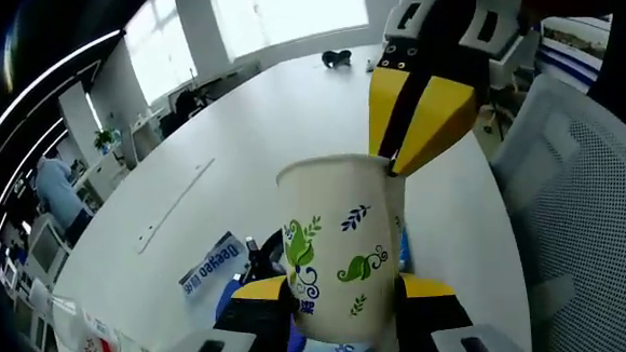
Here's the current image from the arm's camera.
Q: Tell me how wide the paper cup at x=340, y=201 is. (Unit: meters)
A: Just about 0.052m.
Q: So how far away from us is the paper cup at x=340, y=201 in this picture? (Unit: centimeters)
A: Approximately 9.1cm.
